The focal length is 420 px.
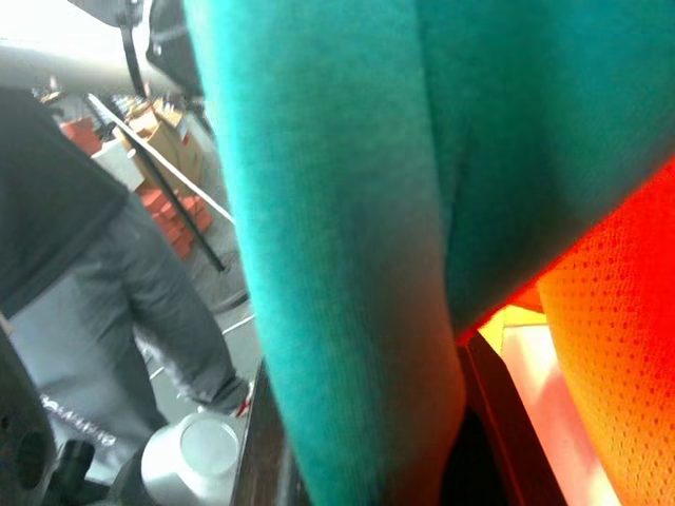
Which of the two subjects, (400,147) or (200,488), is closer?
(400,147)

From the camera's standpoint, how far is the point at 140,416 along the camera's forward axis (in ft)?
2.38

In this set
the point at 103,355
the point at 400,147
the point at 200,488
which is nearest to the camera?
the point at 400,147

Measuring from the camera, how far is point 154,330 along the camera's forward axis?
2.684 feet

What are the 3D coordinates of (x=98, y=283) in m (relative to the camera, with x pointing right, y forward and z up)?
(-0.372, 0.658, -0.048)

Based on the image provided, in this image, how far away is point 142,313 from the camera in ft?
2.54

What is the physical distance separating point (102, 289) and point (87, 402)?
18.9 centimetres

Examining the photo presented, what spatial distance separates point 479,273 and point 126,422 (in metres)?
0.81

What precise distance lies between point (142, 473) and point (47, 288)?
38.5 cm

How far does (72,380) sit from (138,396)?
11.3cm

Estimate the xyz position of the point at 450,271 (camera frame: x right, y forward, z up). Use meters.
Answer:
(0.017, 0.060, -0.003)

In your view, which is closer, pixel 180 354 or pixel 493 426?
pixel 493 426

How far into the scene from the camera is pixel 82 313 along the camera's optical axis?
63.8cm

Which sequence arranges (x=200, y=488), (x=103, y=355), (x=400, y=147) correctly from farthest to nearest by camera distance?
1. (x=103, y=355)
2. (x=200, y=488)
3. (x=400, y=147)

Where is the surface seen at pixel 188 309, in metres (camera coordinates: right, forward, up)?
(-0.294, 0.850, -0.116)

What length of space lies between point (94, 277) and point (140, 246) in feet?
0.32

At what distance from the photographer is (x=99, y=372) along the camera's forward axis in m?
0.67

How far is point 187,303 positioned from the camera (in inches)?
33.24

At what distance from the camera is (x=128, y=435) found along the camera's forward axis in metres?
0.72

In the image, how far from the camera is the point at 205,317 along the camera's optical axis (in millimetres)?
903

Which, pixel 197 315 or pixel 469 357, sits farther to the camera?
pixel 197 315

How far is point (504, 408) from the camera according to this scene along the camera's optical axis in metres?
0.06

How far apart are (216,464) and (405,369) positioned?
0.35m
